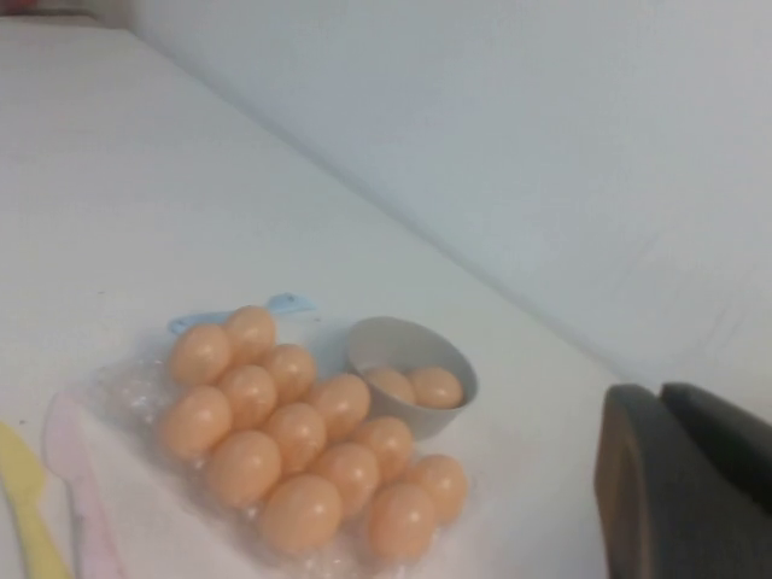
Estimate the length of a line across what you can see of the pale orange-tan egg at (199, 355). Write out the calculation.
Actual size ≈ 4.3 cm
Endpoints: (170, 355), (230, 355)
Size in pixels = 230 − 170 = 60 px
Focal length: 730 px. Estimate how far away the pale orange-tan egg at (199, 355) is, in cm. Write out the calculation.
Depth = focal length × actual size / size in pixels = 730 × 4.3 / 60 = 52.3 cm
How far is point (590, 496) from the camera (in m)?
0.612
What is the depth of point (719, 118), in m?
0.718
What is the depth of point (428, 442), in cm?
60.0
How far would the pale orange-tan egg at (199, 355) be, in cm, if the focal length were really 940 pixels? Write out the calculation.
Depth = focal length × actual size / size in pixels = 940 × 4.3 / 60 = 67.4 cm
